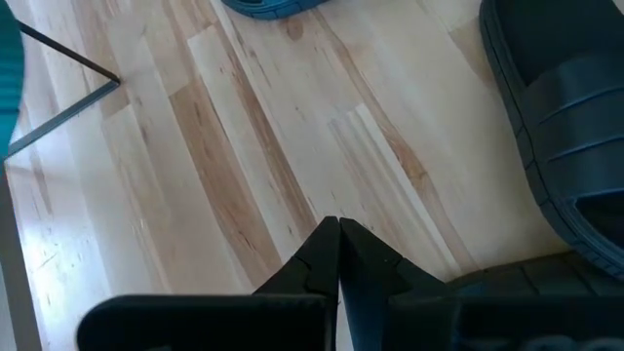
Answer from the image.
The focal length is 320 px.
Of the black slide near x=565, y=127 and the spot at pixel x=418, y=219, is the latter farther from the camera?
Yes.
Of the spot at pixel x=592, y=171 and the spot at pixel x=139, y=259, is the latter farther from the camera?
Yes.
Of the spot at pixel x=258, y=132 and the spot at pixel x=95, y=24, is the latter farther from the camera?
Yes.
